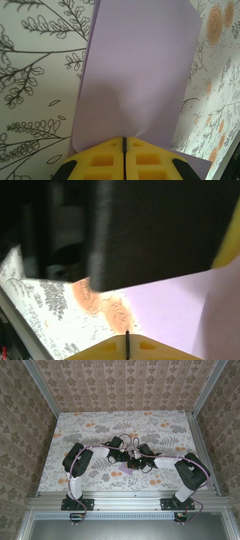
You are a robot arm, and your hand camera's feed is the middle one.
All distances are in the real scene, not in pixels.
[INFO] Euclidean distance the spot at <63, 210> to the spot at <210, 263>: 1.6 inches
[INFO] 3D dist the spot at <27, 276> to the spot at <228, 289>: 3.1 inches
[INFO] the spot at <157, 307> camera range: 5.3 inches
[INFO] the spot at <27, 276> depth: 2.9 inches
